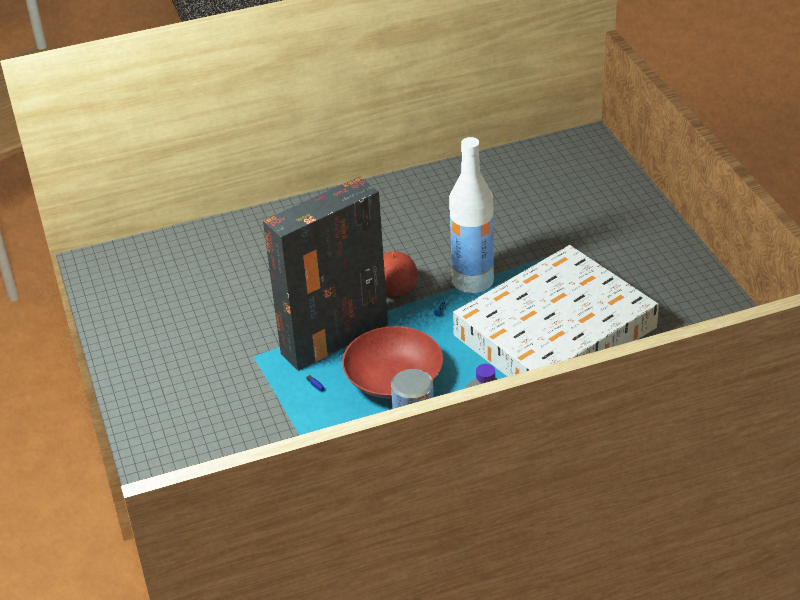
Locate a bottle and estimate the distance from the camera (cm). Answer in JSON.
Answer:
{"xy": [471, 225], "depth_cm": 256.5}

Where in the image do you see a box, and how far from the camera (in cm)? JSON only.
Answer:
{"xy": [327, 271], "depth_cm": 244.4}

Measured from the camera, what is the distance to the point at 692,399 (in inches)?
77.44

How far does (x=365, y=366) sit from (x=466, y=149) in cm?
40.5

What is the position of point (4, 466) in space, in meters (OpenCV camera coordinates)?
(-0.944, 0.397, 3.538)

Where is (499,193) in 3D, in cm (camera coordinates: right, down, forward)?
(19.4, -20.8, 288.8)

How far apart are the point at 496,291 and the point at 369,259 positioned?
242 mm

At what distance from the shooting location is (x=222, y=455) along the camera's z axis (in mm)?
2388

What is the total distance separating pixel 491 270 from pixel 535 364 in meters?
0.28

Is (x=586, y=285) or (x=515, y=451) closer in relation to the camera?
(x=515, y=451)

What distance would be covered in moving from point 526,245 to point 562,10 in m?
0.47

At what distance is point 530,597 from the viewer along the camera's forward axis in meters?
2.12

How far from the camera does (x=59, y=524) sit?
339.1 cm

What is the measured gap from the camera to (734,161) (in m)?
2.58

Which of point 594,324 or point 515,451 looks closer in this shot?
point 515,451

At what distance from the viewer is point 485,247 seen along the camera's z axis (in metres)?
2.61

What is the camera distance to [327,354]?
2.55 m

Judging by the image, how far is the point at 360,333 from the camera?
2.58 meters

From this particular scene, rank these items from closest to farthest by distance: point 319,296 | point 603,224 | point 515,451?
point 515,451 < point 319,296 < point 603,224
